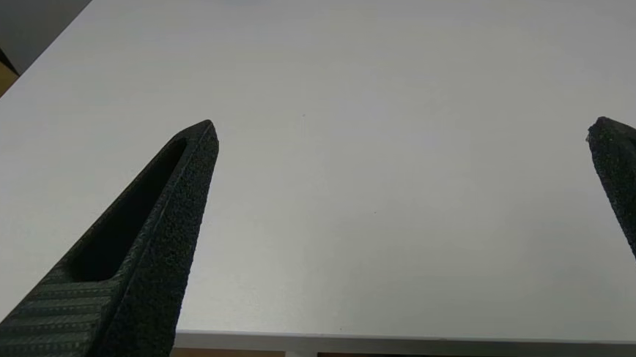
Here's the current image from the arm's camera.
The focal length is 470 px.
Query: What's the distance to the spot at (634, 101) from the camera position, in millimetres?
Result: 295 mm
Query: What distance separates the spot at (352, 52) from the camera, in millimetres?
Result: 363 mm
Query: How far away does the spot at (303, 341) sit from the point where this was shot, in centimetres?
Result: 22.5 cm
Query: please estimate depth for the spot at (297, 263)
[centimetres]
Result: 24.6 cm
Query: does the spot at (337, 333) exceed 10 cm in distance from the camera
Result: yes
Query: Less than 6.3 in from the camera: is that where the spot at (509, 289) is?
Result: no
